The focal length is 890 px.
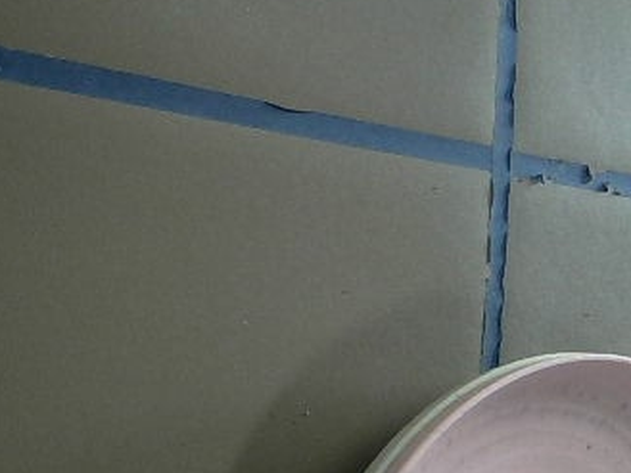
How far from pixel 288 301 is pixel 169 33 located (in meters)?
0.10

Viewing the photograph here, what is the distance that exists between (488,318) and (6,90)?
197mm

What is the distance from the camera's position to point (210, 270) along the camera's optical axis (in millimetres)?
291

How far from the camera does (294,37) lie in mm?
313

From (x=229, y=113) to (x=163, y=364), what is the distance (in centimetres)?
8.6

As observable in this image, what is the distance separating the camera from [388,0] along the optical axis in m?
0.33

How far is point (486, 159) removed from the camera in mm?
354

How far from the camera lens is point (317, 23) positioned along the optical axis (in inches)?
12.50

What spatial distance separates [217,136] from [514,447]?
158 mm

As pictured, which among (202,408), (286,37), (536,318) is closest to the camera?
(202,408)

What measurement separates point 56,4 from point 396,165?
0.436 feet

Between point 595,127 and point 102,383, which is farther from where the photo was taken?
point 595,127

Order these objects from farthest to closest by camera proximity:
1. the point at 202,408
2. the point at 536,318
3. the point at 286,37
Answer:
the point at 536,318 > the point at 286,37 > the point at 202,408

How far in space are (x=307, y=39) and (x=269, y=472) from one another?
0.15m

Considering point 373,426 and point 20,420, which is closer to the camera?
point 20,420

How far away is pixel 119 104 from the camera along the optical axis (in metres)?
0.28

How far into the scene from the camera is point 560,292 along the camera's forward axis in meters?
0.37

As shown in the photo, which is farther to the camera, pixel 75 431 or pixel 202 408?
pixel 202 408

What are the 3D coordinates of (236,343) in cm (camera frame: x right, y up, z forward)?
(-2.6, -3.6, 29.5)

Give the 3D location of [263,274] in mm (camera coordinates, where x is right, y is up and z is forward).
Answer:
(-18, -13, 302)

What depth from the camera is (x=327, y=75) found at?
318 mm

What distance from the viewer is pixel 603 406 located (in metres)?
0.34

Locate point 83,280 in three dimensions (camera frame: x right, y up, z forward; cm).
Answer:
(-7.1, -1.4, 27.0)
